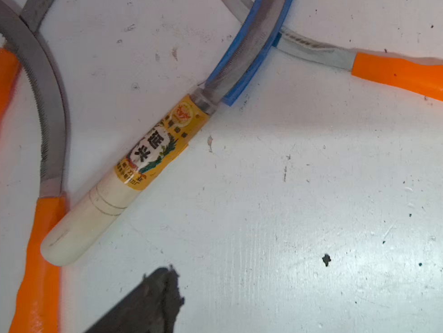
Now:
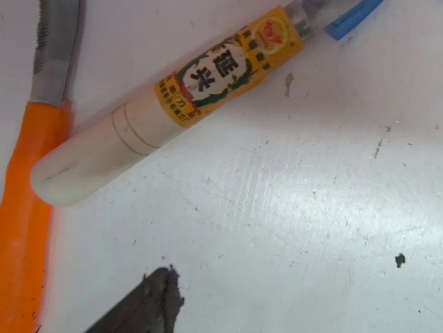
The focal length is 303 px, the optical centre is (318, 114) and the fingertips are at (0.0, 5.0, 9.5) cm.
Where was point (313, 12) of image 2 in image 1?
[210, 92]
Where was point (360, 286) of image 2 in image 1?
[300, 289]
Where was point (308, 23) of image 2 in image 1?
[205, 100]
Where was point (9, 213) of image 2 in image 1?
[29, 282]
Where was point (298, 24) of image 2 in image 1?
[198, 103]
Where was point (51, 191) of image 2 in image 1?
[53, 254]
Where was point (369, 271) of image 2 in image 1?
[304, 275]
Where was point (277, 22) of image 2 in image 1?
[185, 105]
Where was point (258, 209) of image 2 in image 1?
[207, 242]
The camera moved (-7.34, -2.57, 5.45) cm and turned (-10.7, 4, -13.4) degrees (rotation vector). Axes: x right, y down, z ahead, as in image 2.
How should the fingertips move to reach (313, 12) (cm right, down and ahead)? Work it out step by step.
Match in image 1: (210, 92)
Lens distortion: small
Corrected for the turn = (210, 92) rotated by (10.7, -4, 13.4) degrees = (196, 4)
Parallax in x = 196 - 313 = -117 px
Pixels from centre = 196 - 318 = -122 px
Depth = (focal length * move right - pixels from centre * move ahead) / parallax = (303 * (-7.34) - (-122) * 5.45) / (-117) = (-2224.02 - (-664.9)) / (-117) = -1559.12 / (-117) = 13.3 cm
Right of the camera: about -0.2 cm
Down from the camera: about -4.2 cm
From the fingertips = (right, down, depth) - fingertips = (-0.2, -4.2, 13.3) - (0.0, 5.0, 9.5) = (-0.2, -9.2, 3.8) cm
Between the fingers? no
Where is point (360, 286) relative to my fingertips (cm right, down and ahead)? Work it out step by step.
Match in image 1: (300, 289)
Lens distortion: small
Corrected for the turn = (300, 289) rotated by (10.7, -4, 13.4) degrees = (250, 212)
Parallax in x = 250 - 360 = -110 px
Pixels from centre = 250 - 318 = -68 px
Depth = (focal length * move right - pixels from centre * move ahead) / parallax = (303 * (-7.34) - (-68) * 5.45) / (-110) = (-2224.02 - (-370.6)) / (-110) = -1853.42 / (-110) = 16.8 cm
Right of the camera: about 2.3 cm
Down from the camera: about 8.9 cm
From the fingertips = (right, down, depth) - fingertips = (2.3, 8.9, 16.8) - (0.0, 5.0, 9.5) = (2.3, 3.9, 7.3) cm
Between the fingers? no
